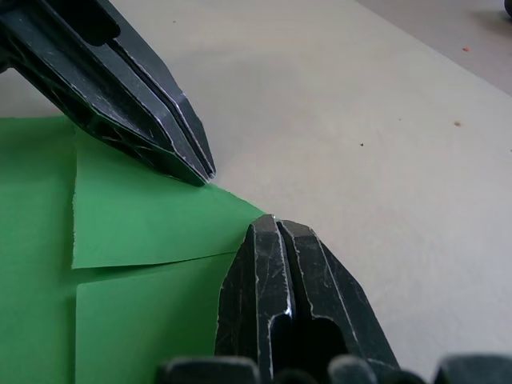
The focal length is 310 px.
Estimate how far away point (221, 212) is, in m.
0.11
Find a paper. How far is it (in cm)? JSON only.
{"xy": [139, 216], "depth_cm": 10.5}
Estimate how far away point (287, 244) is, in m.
0.08
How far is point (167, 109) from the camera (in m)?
0.10
